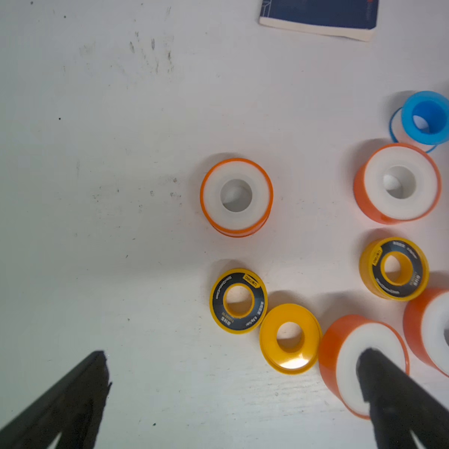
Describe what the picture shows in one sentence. Several rolls of tape in orange, white, yellow and blue sit on a pale, marked surface, with a dark blue item at the top edge and black gripper fingers at the bottom corners.
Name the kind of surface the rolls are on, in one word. Tabletop
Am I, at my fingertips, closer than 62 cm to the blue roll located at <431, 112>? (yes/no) Yes
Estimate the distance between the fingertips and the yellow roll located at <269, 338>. Approx. 14.0 cm
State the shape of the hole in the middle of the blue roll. Round
